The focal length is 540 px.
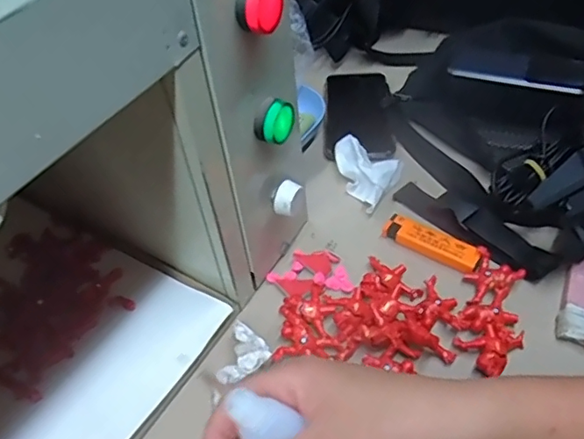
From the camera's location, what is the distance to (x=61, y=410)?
36.5 cm

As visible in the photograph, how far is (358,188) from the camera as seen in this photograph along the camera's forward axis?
496 mm

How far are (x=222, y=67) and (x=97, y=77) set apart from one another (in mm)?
90

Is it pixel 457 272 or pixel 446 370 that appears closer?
pixel 446 370

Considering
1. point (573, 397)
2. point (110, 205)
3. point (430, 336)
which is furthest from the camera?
point (110, 205)

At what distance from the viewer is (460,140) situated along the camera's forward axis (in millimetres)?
532

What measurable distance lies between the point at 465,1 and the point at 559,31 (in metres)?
0.106

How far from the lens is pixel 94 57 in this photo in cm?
21.9

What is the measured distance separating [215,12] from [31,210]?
1.017 feet

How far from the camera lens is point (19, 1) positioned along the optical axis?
195 millimetres

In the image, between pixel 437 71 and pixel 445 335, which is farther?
pixel 437 71

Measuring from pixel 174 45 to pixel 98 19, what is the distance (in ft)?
0.159

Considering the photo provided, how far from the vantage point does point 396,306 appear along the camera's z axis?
0.395 m

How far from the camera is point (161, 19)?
24.8cm

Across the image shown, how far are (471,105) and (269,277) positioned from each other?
0.274 m

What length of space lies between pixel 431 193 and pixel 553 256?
12.5 centimetres

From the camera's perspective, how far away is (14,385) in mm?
380

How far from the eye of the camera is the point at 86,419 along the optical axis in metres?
0.360

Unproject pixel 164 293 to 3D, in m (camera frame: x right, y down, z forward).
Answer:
(-0.099, 0.057, 0.421)

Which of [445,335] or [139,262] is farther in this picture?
[139,262]

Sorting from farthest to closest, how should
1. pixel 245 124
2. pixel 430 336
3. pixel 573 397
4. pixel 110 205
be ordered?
pixel 110 205 > pixel 430 336 > pixel 245 124 > pixel 573 397

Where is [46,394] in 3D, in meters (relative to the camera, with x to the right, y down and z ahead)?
(-0.168, 0.120, 0.374)

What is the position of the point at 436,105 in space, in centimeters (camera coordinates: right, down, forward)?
(14.5, -11.4, 54.7)
